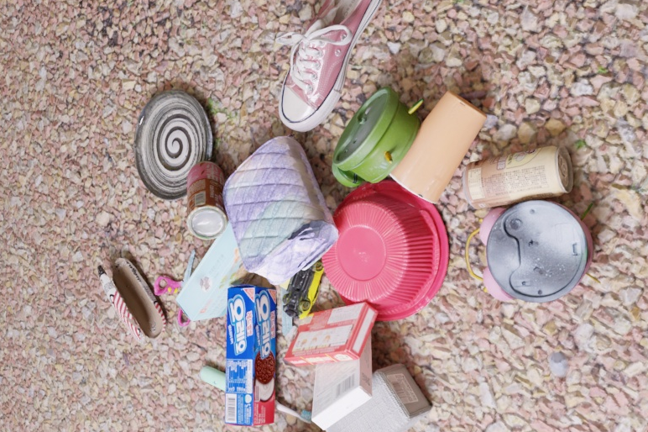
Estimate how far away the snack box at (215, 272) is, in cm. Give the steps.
Edges: (229, 223), (190, 321)
True size ~ 16.0 cm
Size in the image = sqrt((229 - 190)**2 + (321 - 223)**2) = 105 px
Focal length ~ 770 px
Depth = focal length * true size / size in the image = 770 * 16.0 / 105 = 117.3 cm
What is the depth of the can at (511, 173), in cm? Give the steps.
Edges: (463, 186), (572, 167)
True size ~ 13.0 cm
Size in the image = sqrt((572 - 463)**2 + (186 - 167)**2) = 111 px
Depth = focal length * true size / size in the image = 770 * 13.0 / 111 = 90.2 cm
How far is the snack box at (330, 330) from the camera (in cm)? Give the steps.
Edges: (285, 360), (376, 310)
True size ~ 14.1 cm
Size in the image = sqrt((376 - 285)**2 + (360 - 310)**2) = 104 px
Depth = focal length * true size / size in the image = 770 * 14.1 / 104 = 104.4 cm
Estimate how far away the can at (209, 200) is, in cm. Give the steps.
Edges: (208, 161), (207, 240)
True size ~ 11.7 cm
Size in the image = sqrt((208 - 207)**2 + (240 - 161)**2) = 79 px
Depth = focal length * true size / size in the image = 770 * 11.7 / 79 = 114.0 cm
